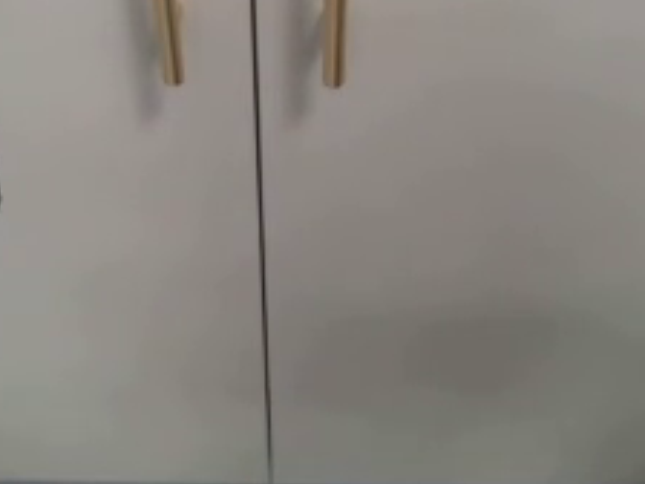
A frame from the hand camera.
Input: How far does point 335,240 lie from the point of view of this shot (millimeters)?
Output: around 517 mm
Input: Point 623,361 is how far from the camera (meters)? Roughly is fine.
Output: around 0.61 m
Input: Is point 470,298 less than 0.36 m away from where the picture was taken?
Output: nope
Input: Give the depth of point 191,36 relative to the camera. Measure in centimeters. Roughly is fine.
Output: around 42 cm
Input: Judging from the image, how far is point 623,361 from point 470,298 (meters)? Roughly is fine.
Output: around 0.13 m
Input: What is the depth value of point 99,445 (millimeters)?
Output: around 657 mm
